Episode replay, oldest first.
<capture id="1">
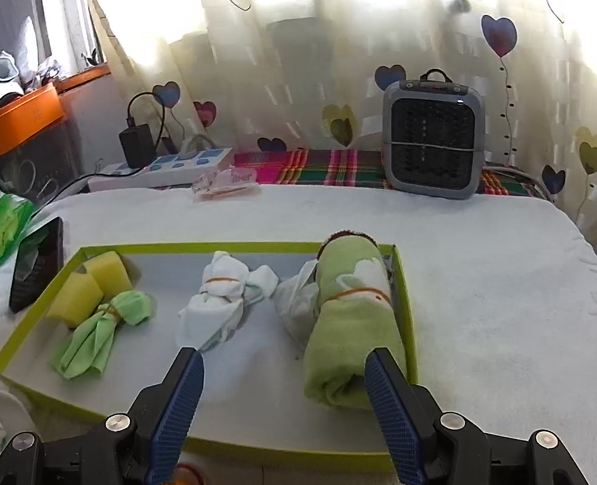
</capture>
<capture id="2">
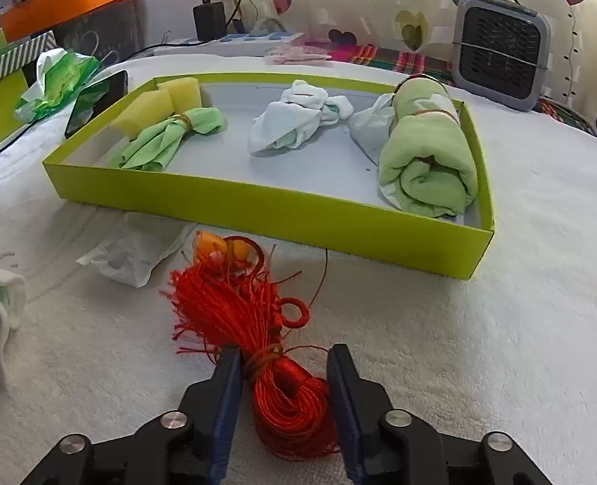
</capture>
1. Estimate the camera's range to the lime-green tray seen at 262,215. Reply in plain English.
0.162m from the camera.
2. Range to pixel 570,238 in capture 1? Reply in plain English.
Roughly 0.271m.
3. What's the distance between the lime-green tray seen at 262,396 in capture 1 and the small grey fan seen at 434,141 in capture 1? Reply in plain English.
They're about 0.309m apart.
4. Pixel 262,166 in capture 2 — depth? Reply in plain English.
Depth: 0.213m.
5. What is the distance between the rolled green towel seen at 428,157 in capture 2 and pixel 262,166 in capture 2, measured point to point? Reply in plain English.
Around 0.104m.
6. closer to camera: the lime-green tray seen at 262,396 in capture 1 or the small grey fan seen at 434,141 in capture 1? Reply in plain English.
The lime-green tray, it seems.
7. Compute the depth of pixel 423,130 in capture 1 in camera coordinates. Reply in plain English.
Its depth is about 0.343m.
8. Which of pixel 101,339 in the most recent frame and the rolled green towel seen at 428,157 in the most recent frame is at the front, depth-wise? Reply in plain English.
Pixel 101,339 in the most recent frame, it seems.
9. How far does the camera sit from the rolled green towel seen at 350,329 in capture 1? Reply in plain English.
Maybe 0.162m.
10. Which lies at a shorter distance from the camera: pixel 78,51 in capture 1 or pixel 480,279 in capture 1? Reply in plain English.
Should be pixel 480,279 in capture 1.
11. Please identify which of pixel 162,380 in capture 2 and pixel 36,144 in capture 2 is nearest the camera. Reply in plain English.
Pixel 162,380 in capture 2.
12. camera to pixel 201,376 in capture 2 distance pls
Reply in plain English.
I'd say 0.124m.
